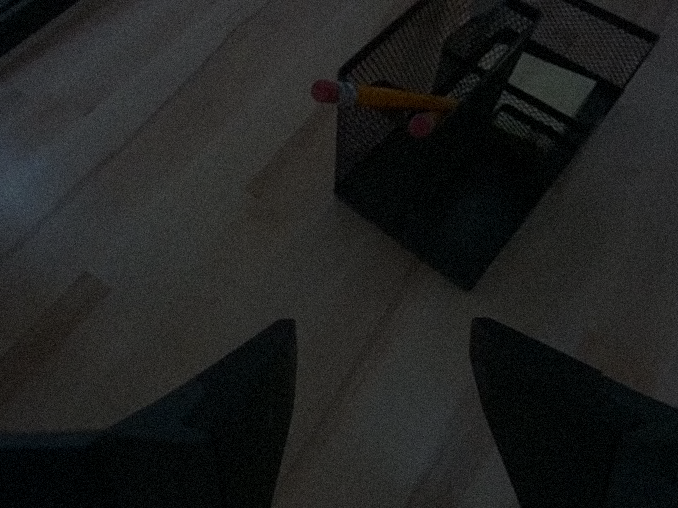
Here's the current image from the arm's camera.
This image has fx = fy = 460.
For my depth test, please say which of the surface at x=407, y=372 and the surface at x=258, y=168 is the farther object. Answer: The surface at x=258, y=168.
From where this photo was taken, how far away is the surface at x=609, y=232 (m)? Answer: 0.285 m.
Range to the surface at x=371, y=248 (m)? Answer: 0.279 m.
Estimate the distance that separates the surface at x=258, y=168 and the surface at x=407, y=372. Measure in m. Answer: 0.162 m.
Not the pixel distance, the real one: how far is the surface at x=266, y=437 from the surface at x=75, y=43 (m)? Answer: 0.390 m.
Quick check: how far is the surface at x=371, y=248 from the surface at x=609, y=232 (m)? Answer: 0.152 m.
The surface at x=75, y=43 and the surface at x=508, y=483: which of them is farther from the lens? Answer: The surface at x=75, y=43.
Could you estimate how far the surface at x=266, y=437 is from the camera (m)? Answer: 0.079 m.
